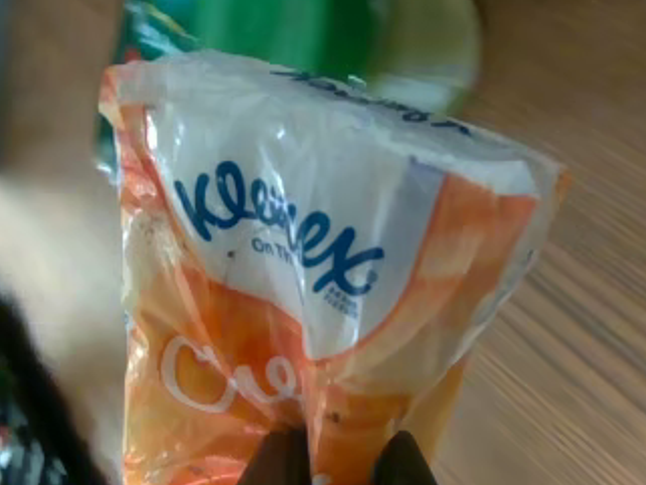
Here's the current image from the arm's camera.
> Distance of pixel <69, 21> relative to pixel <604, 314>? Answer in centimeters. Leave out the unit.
44.3
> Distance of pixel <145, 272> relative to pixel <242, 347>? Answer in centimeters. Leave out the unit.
2.1
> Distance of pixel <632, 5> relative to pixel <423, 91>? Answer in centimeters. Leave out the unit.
7.1
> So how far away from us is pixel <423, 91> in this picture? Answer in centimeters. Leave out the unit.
22.6
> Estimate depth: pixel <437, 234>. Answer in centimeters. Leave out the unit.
7.6
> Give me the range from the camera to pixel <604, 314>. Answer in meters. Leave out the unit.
0.216
